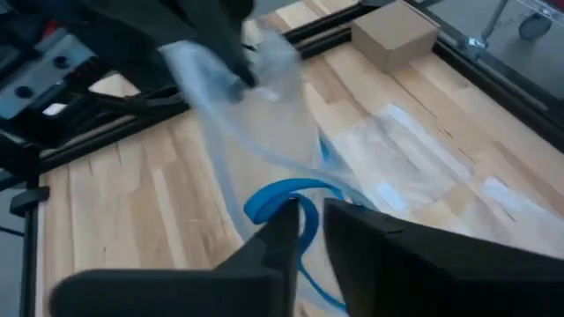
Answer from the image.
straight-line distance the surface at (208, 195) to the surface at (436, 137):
353 millimetres
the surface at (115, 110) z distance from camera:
455 millimetres
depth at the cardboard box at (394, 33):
488 millimetres
